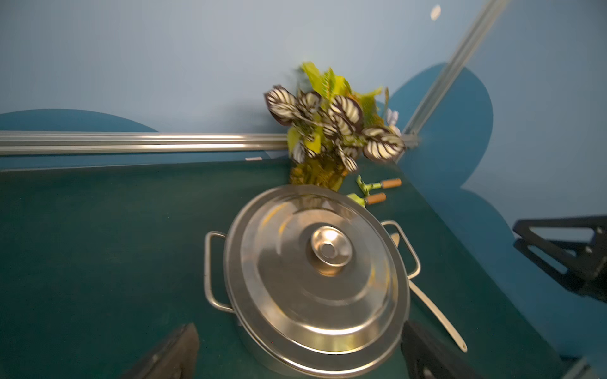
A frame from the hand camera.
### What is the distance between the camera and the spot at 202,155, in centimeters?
About 56.9 cm from the camera.

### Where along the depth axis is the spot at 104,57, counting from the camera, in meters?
Approximately 0.376 m.

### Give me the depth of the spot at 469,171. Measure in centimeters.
Its depth is about 65.2 cm.

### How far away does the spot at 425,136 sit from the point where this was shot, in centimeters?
Its depth is about 75.5 cm.

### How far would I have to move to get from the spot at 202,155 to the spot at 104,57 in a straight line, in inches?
It's about 9.7 in.

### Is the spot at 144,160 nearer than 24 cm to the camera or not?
No

